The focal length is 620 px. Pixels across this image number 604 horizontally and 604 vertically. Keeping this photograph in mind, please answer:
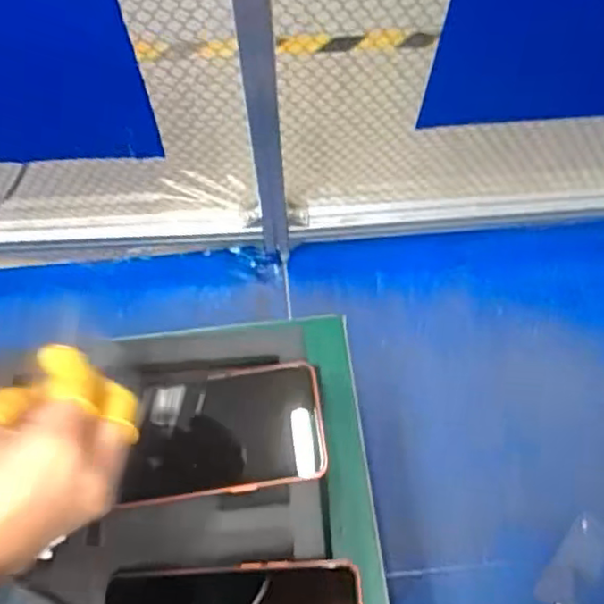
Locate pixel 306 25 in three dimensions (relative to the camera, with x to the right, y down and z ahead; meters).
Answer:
(0.004, -0.306, 0.718)

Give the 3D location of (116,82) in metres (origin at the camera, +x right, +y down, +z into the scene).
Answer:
(-0.230, -0.268, 0.786)

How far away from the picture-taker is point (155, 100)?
811 mm

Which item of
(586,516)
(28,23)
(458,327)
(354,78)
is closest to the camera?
(28,23)

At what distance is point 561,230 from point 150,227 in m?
0.76

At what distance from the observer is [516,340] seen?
1113 mm

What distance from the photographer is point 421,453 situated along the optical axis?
1045mm

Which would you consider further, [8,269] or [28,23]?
[8,269]

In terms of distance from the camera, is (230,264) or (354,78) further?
(230,264)

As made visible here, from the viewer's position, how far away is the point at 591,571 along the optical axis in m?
0.97

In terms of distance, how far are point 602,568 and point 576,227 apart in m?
0.60

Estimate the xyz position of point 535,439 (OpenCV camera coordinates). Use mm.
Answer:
(396, 236, 1034)

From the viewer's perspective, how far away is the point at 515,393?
1064mm

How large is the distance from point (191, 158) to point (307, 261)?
1.120 feet

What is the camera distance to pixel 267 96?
88.0 cm

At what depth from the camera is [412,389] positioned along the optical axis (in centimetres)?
109.0

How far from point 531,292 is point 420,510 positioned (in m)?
0.46

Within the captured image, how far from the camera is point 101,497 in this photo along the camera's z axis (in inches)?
10.91

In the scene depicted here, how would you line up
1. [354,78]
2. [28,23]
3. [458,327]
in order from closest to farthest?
[28,23] → [354,78] → [458,327]

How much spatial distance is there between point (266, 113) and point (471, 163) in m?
0.33

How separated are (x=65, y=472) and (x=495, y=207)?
97.1 centimetres

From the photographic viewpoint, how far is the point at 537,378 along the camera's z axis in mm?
1067

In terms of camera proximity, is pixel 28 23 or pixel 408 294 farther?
pixel 408 294
